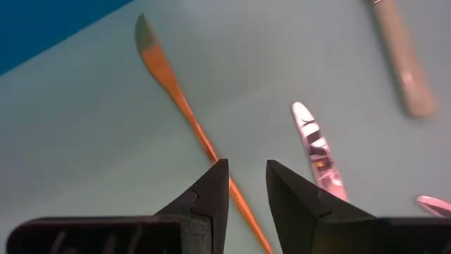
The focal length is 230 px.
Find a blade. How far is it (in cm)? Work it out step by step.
Pixel: (326, 173)
Edge pixels: (309, 156), (329, 149)
Apparent span = √((329 − 309)² + (156 − 149)²) = 21 px
Real span ≈ 1.7 cm
Depth = focal length × real span / apparent span = 230 × 1.7 / 21 = 18.6 cm
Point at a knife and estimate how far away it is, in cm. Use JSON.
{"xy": [434, 204], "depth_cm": 19.1}
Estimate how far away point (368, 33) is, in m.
0.170
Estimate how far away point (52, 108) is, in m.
0.160
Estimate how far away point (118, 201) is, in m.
0.172
